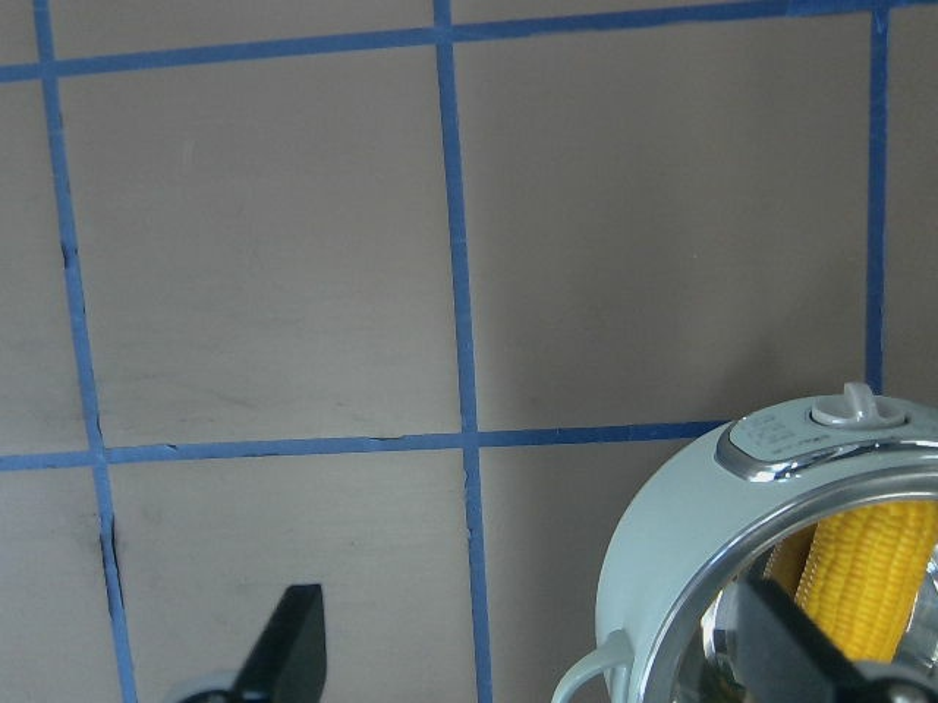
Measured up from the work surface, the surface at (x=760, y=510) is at 12 cm.
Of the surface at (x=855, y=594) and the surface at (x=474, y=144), the surface at (x=855, y=594) is higher.
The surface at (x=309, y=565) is 0 cm above the work surface.
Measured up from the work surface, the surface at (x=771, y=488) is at 11 cm.
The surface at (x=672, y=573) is 11 cm above the work surface.
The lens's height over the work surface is 40 cm.
